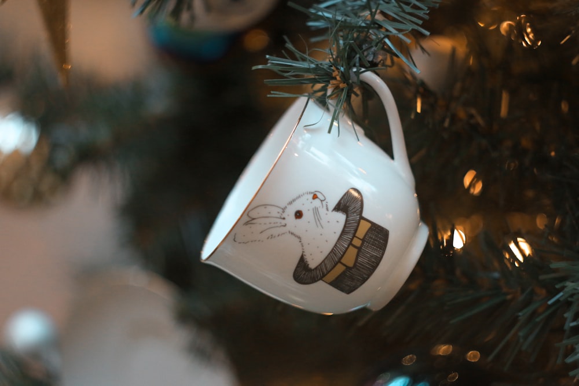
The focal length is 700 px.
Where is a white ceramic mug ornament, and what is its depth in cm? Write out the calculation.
Location: (323, 213)
Endpoints: (253, 286), (401, 128)
Span in pixels = √((401 − 253)² + (286 − 128)²) = 216 px
Real span ≈ 8.2 cm
Distance = focal length × real span ÷ span in pixels = 700 × 8.2 ÷ 216 = 26.6 cm
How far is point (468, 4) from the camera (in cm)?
30.4
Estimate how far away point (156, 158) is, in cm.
37.3
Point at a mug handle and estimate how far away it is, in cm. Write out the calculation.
Location: (393, 124)
Endpoints: (372, 72), (413, 188)
Span in pixels = √((413 − 372)² + (188 − 72)²) = 123 px
Real span ≈ 4.8 cm
Distance = focal length × real span ÷ span in pixels = 700 × 4.8 ÷ 123 = 27.3 cm
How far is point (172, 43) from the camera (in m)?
0.403
